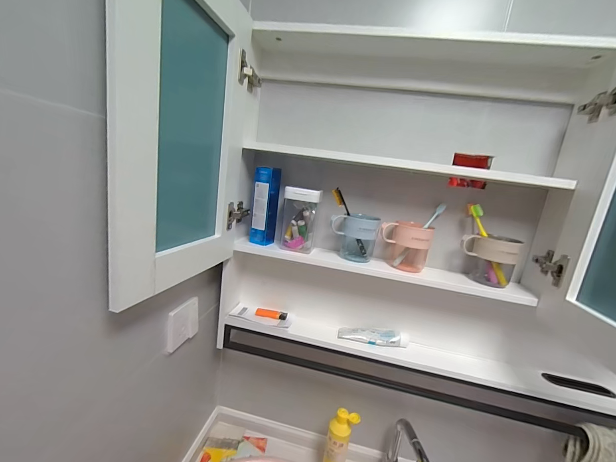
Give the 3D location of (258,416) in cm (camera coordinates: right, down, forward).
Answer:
(-15.4, 57.5, 82.7)

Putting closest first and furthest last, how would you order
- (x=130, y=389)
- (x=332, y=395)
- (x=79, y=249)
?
(x=79, y=249) → (x=130, y=389) → (x=332, y=395)

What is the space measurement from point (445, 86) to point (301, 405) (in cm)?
95.5

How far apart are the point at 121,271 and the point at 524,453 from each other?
103.2 centimetres

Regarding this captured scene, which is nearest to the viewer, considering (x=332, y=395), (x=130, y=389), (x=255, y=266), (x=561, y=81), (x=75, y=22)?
(x=75, y=22)

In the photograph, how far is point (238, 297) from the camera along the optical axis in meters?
0.739

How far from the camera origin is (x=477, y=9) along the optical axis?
1118mm

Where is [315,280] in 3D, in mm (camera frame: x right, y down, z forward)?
(22, 148, 805)

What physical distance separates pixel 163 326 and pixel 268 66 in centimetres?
60.0

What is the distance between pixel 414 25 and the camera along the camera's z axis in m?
1.230

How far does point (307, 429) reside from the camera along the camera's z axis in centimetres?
80.6

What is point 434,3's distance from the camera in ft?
3.802

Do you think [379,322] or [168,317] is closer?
[168,317]

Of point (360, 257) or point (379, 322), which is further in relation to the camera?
point (379, 322)

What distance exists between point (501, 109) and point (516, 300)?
1.319ft

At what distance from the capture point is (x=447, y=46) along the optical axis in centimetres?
54.6

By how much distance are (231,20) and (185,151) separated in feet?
0.820

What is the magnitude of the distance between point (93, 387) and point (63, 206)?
0.831 ft

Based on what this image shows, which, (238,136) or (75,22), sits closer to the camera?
(75,22)

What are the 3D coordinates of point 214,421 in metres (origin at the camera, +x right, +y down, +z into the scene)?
(-0.283, 0.572, 0.805)

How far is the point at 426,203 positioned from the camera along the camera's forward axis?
2.023ft

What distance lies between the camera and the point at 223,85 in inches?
19.75

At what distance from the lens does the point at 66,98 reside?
0.975 feet
